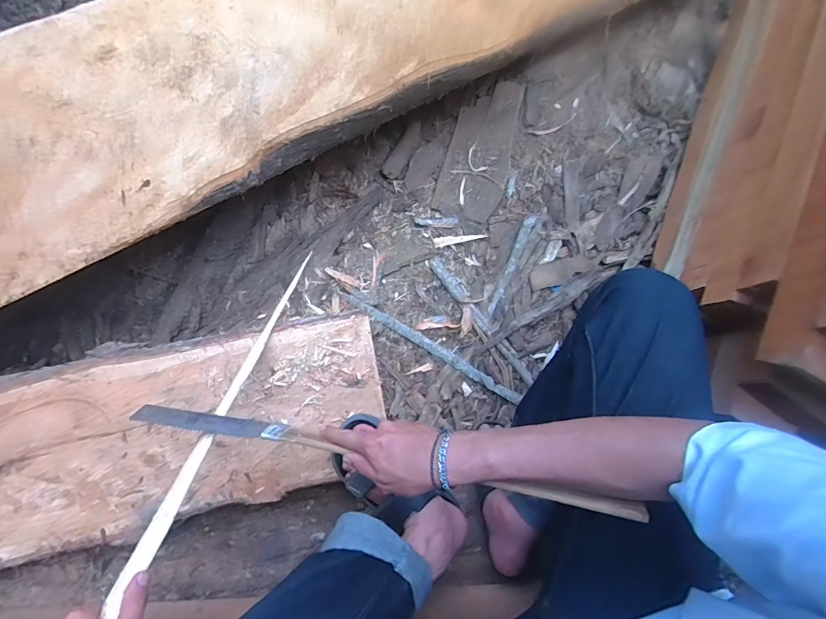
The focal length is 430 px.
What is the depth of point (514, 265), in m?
0.93
